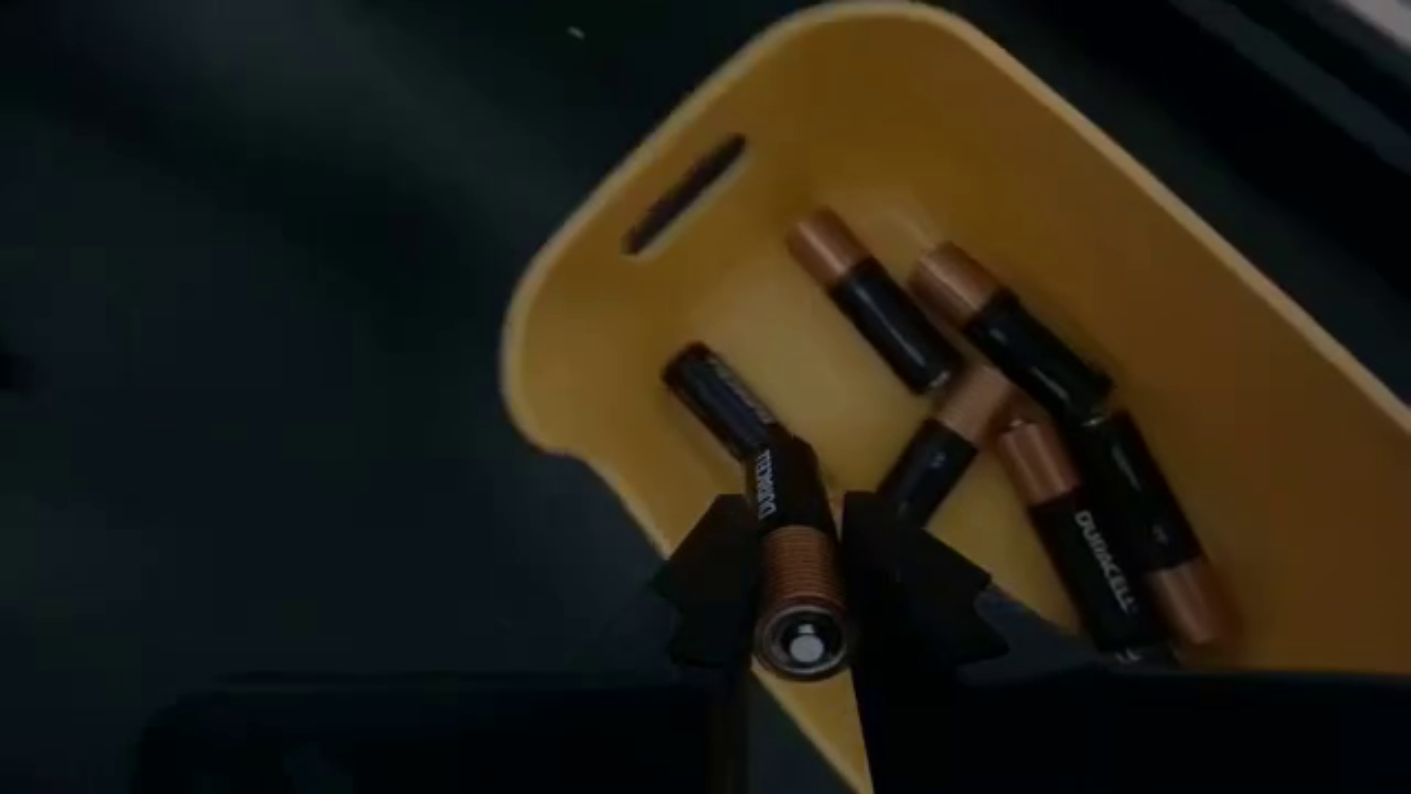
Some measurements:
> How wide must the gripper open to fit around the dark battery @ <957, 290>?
1.3 cm.
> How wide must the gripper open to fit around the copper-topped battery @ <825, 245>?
1.3 cm.
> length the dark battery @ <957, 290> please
5.0 cm.
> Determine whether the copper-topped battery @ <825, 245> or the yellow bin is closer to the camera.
The yellow bin.
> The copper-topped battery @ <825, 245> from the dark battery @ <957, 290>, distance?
3.2 cm.
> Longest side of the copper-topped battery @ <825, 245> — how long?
5.1 cm.
